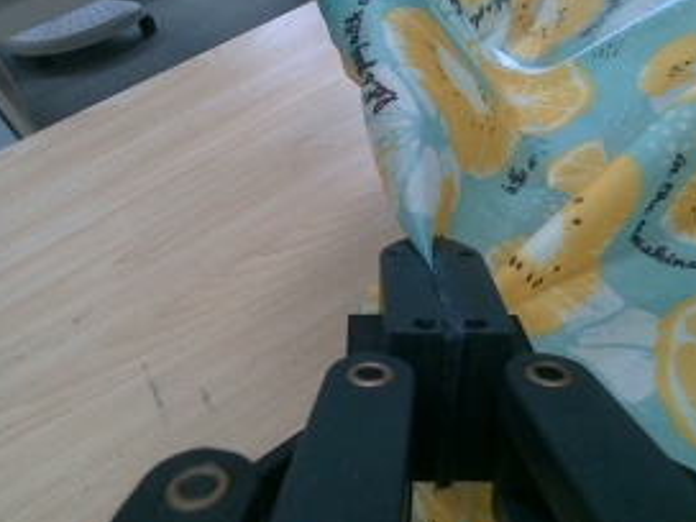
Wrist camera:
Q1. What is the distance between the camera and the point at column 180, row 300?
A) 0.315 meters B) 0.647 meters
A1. A) 0.315 meters

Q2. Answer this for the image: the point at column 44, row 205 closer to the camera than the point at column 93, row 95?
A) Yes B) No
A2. A) Yes

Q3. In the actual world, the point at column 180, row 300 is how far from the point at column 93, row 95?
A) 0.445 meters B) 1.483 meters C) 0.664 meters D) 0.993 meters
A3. B) 1.483 meters

